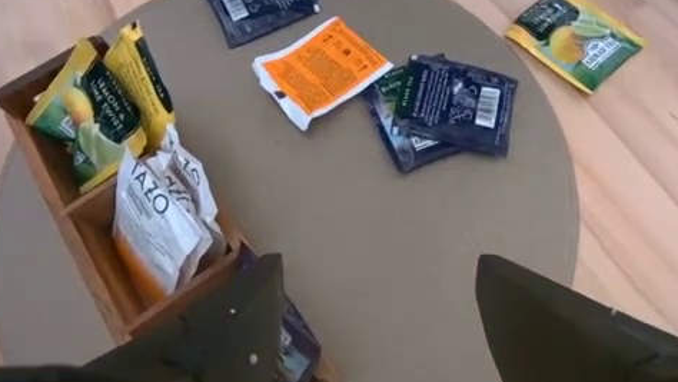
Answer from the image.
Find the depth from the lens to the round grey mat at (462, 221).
Along the camera's viewing axis, the round grey mat at (462, 221) is 28.1 centimetres out.
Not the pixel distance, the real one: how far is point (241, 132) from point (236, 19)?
The Euclidean distance from point (241, 132) to point (236, 19) measures 9.4 centimetres.
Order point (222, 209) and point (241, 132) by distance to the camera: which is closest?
Depth-wise, of point (222, 209) and point (241, 132), the nearer is point (222, 209).
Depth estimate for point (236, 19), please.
The distance from the camera to point (236, 19) comes out to 34.7 centimetres.
